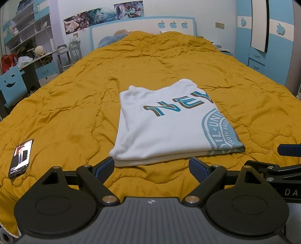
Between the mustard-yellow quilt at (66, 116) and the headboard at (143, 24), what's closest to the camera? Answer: the mustard-yellow quilt
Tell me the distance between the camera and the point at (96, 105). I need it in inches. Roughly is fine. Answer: approx. 17 inches
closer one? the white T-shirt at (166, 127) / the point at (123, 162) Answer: the point at (123, 162)
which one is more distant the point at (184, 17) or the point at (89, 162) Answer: the point at (184, 17)
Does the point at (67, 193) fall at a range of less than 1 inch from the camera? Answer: no
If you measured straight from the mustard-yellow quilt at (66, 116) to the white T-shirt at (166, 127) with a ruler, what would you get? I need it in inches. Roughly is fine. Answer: approx. 13 inches
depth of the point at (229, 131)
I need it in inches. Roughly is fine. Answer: approx. 10 inches
